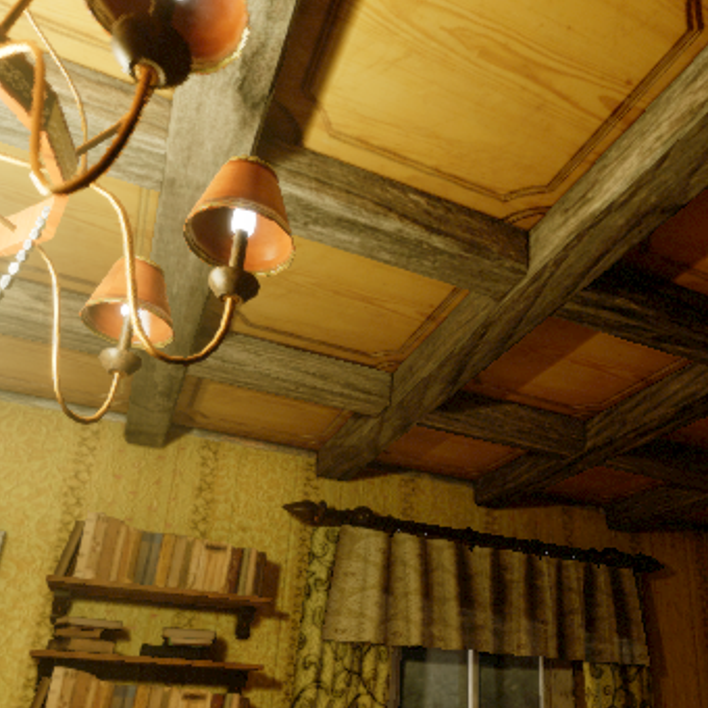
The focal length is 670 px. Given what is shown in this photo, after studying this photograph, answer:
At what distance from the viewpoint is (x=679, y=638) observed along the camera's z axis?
3373mm

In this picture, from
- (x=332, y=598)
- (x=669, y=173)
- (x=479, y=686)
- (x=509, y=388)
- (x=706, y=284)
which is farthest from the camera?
(x=479, y=686)

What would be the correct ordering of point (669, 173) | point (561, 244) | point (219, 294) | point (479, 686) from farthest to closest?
1. point (479, 686)
2. point (561, 244)
3. point (669, 173)
4. point (219, 294)

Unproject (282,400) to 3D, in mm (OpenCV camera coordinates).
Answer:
(-276, 204, 2673)

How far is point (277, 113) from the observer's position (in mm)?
1467

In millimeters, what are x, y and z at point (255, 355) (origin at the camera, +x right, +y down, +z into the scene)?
(-315, 22, 2243)

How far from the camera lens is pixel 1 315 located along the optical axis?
205 centimetres

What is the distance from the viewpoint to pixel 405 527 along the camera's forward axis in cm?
292

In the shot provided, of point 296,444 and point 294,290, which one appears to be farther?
point 296,444

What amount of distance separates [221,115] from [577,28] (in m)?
0.65

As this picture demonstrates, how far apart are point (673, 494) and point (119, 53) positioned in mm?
3218

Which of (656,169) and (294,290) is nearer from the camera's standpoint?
(656,169)

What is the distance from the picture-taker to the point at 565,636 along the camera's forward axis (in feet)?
9.59

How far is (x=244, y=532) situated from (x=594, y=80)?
2203mm

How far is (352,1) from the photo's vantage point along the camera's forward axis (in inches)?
49.1

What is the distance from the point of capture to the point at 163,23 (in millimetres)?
648

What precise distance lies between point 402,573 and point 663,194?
1.94 metres

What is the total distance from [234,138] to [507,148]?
0.56 meters

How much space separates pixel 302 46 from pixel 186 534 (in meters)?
2.04

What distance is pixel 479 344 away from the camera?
1.93 meters

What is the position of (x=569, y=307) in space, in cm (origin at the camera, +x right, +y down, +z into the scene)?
(57, -11, 175)

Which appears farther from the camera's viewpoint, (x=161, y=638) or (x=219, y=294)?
(x=161, y=638)

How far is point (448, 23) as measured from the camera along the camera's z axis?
4.13 feet
